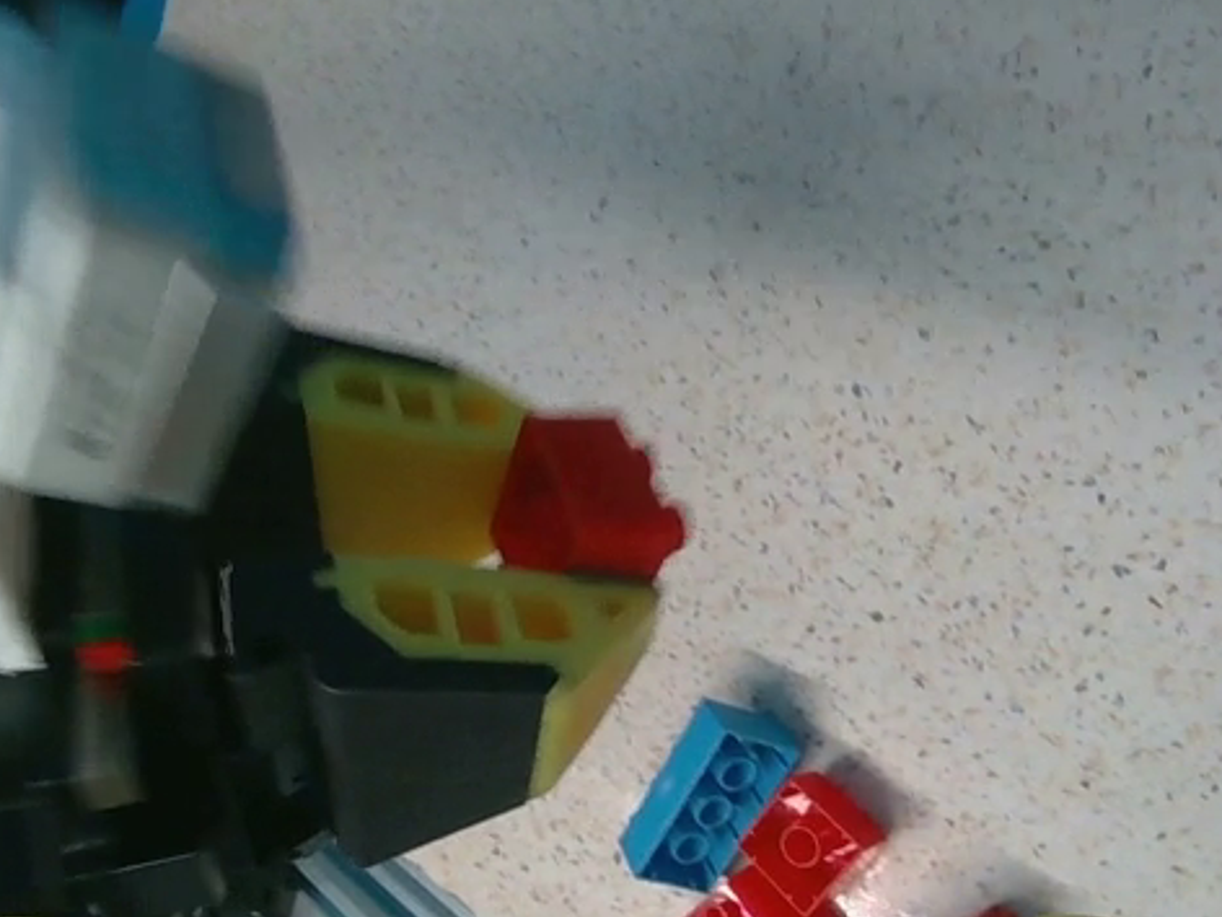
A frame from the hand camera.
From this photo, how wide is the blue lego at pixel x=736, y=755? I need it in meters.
Roughly 0.035 meters
